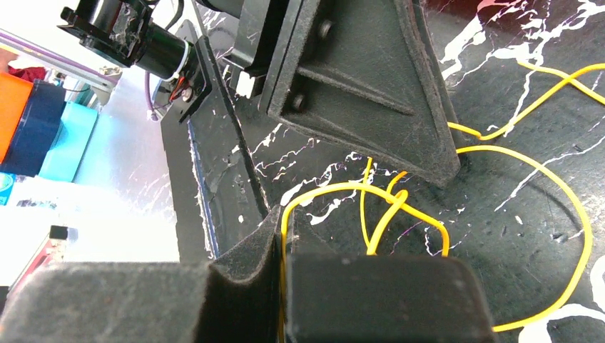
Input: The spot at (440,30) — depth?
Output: 19.8 centimeters
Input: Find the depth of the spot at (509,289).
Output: 13.9 centimeters
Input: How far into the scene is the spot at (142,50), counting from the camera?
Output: 38.8 centimeters
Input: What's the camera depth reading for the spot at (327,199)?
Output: 22.0 centimeters
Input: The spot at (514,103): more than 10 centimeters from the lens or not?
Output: yes
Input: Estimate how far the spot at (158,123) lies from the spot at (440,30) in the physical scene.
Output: 40.2 centimeters
